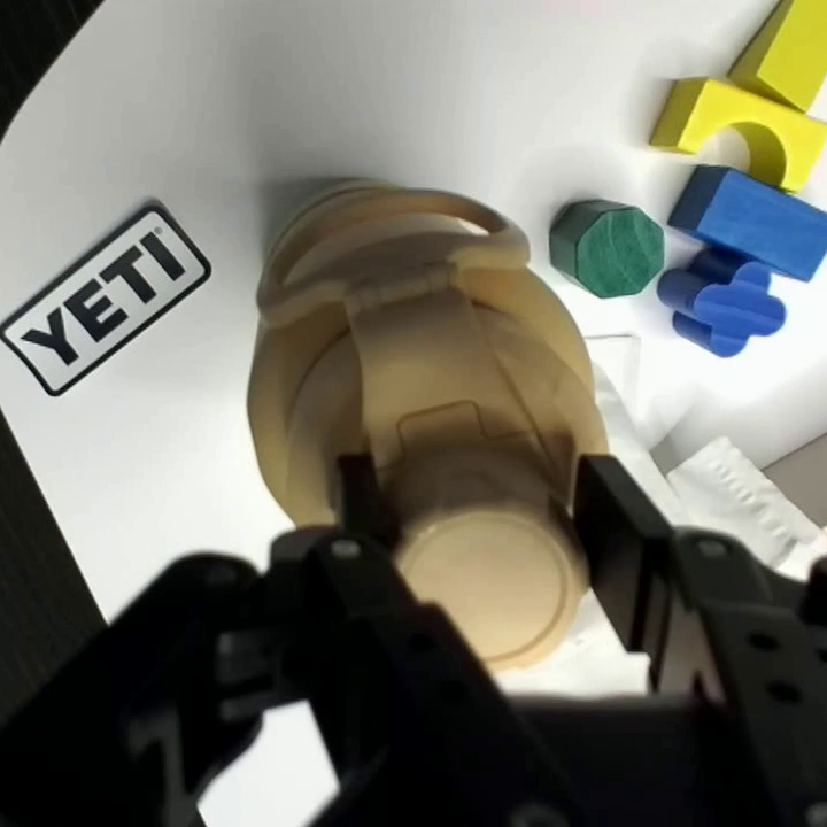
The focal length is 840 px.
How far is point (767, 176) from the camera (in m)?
0.38
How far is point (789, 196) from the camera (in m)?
0.36
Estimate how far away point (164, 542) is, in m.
0.45
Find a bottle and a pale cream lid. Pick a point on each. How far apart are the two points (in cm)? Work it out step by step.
Bottle: pixel (298, 401), depth ≈ 20.6 cm
Pale cream lid: pixel (491, 587), depth ≈ 15.7 cm
Offset in the image plane ≈ 5.2 cm
Depth offset = 20.6 - 15.7 = 4.9 cm
Total distance = √(offset in the image plane² + depth offset²) = √(5.2² + 4.9²) = 7.1 cm
